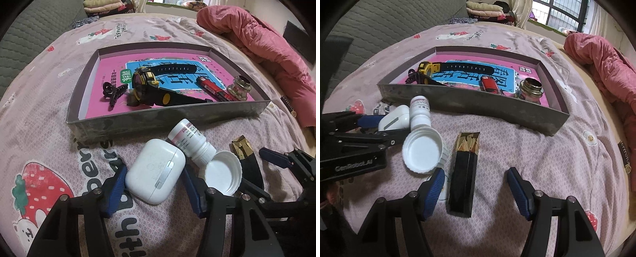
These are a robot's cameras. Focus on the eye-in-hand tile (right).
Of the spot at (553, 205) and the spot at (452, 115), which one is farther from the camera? spot at (452, 115)
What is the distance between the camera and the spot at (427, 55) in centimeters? 25.1
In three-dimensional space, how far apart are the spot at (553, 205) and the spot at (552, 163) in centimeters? 6.7
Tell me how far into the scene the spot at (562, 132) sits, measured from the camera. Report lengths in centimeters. 14.4
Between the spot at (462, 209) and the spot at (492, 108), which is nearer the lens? spot at (462, 209)
